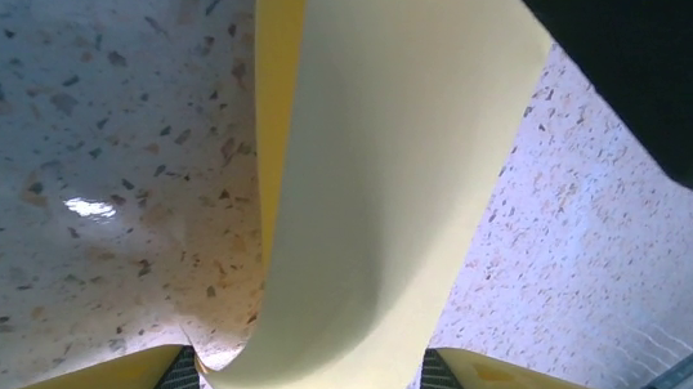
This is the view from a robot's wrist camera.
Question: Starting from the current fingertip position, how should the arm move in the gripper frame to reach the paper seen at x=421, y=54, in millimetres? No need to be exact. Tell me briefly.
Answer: Roughly 19 mm right, 53 mm up and 23 mm forward.

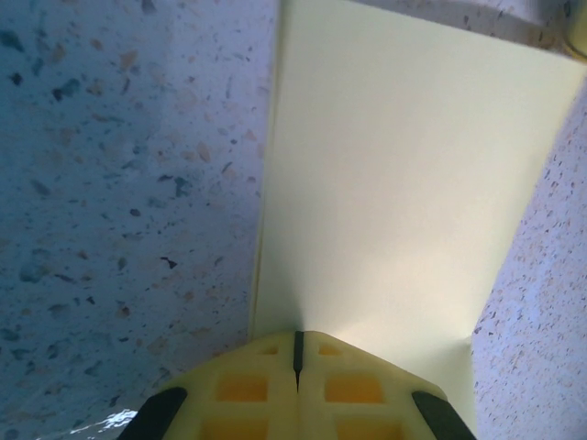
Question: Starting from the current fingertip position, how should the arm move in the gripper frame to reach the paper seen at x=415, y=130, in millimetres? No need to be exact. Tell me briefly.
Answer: Roughly 28 mm right, 52 mm up and 22 mm forward.

